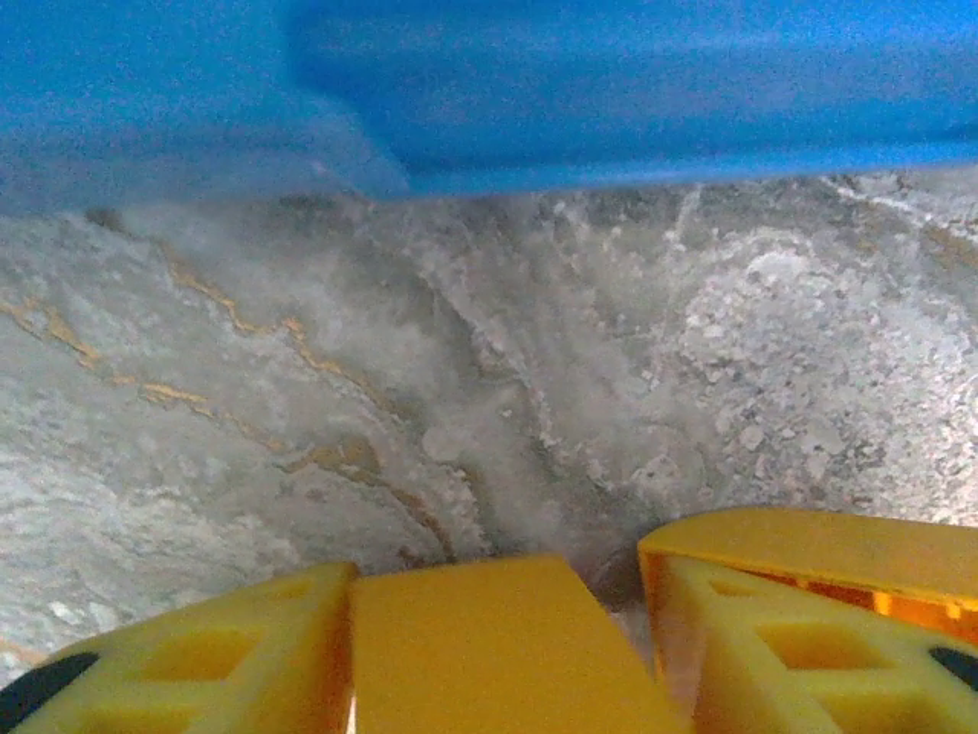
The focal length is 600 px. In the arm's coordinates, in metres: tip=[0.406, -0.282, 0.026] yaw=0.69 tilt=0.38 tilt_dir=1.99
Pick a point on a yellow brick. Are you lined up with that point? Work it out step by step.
Yellow brick: pixel (474, 665)
Spot straight below the gripper: (504, 593)
Gap right in the image ≈ -0.006 m
Gap up in the image ≈ 0.004 m
Image right, in the arm's axes = (cos(yaw), sin(yaw)) = (cos(0.69), sin(0.69)) = (0.771, 0.637)
Image up, in the arm's axes = (-sin(yaw), cos(yaw)) = (-0.637, 0.771)
Move = gap right · image right + gap up · image up = -0.006 · (0.771, 0.637) + 0.004 · (-0.637, 0.771) = (-0.007, -0.001) m
New position = tip + move = (0.406, -0.282) + (-0.007, -0.001) = (0.399, -0.283) m
Length of the move = √((-0.007)² + (-0.001)²) = 0.007 m
Lined up (within 0.02 m)? 0.007 < 0.02, so yes
